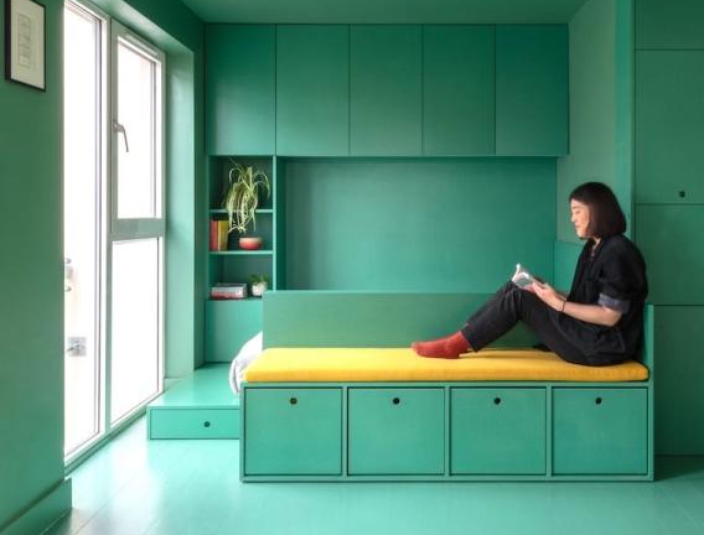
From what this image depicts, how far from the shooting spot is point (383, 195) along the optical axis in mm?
6395

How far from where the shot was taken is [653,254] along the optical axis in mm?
4283

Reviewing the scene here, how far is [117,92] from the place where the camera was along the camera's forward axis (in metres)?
4.89

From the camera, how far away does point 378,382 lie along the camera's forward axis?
4015mm

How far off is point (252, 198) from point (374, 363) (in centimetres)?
247

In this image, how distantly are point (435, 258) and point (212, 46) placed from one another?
2182 millimetres

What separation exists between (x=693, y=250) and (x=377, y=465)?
188 centimetres

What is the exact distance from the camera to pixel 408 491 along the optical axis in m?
3.95

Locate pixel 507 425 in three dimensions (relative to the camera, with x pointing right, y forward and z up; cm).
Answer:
(71, 400, -72)

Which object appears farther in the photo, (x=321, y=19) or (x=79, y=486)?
(x=321, y=19)

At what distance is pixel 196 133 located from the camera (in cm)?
588

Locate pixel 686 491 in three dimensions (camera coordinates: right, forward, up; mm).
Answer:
(1486, 3838, -995)

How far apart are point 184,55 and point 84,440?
2.58 metres

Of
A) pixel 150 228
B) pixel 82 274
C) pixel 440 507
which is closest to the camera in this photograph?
pixel 440 507

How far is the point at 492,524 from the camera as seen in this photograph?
3.51 meters

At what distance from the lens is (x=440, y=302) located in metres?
4.52

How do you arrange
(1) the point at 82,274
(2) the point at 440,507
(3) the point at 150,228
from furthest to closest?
(3) the point at 150,228 > (1) the point at 82,274 > (2) the point at 440,507

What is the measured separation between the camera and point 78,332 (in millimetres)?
4621

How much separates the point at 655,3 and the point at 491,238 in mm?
2484

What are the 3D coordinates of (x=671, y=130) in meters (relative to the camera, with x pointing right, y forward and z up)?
(1.60, 4.21, 0.69)

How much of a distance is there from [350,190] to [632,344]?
2910 mm

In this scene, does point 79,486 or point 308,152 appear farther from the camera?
point 308,152

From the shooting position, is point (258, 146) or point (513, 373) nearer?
point (513, 373)
